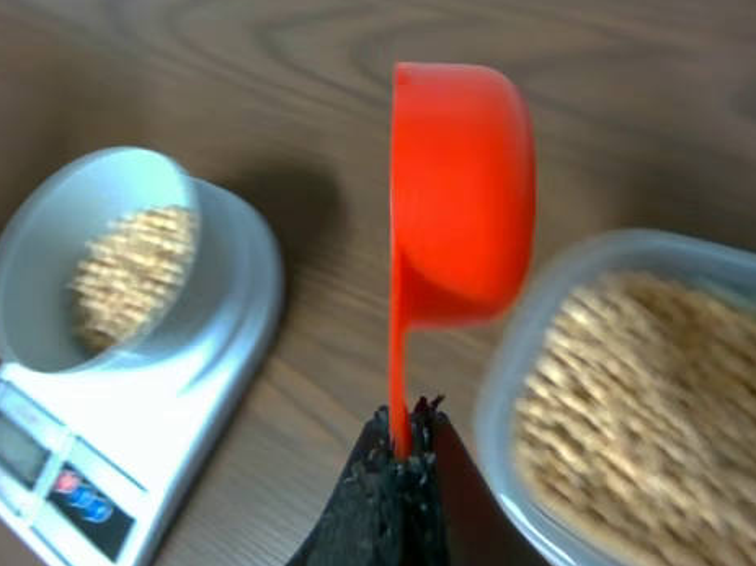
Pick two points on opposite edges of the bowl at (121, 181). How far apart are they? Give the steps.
Actual size ≈ 11.9 cm
Edges: (57, 372), (128, 147)
Size in the image = √((128 - 57)² + (372 - 147)²) = 236 px
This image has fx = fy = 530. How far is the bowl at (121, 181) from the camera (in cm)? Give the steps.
Distance = focal length · actual size / size in the image = 530 · 11.9 / 236 = 26.7 cm
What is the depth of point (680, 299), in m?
0.193
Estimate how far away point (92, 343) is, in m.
0.280
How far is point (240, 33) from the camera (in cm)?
42.3
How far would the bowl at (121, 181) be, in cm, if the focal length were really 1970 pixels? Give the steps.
Distance = focal length · actual size / size in the image = 1970 · 11.9 / 236 = 99.3 cm
